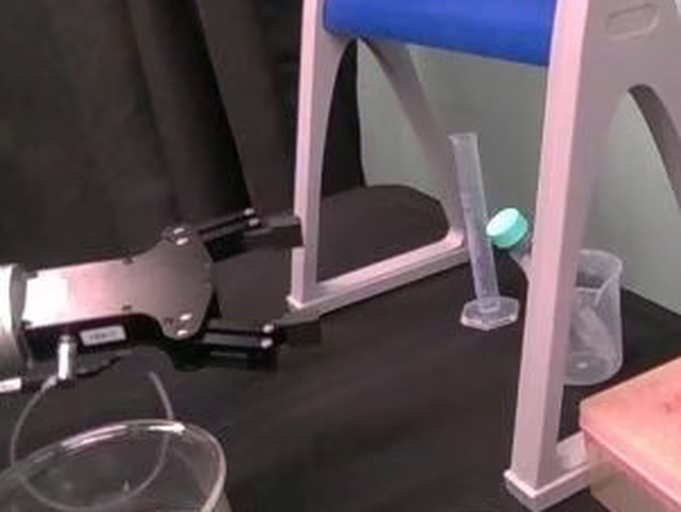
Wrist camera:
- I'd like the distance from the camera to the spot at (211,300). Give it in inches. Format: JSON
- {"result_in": 18.2}
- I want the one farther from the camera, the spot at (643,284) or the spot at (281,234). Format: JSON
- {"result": "spot at (643,284)"}
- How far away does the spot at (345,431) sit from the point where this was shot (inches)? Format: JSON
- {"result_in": 20.8}
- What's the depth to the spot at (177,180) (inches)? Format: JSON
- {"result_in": 46.0}
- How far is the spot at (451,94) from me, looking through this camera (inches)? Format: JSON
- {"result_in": 50.6}
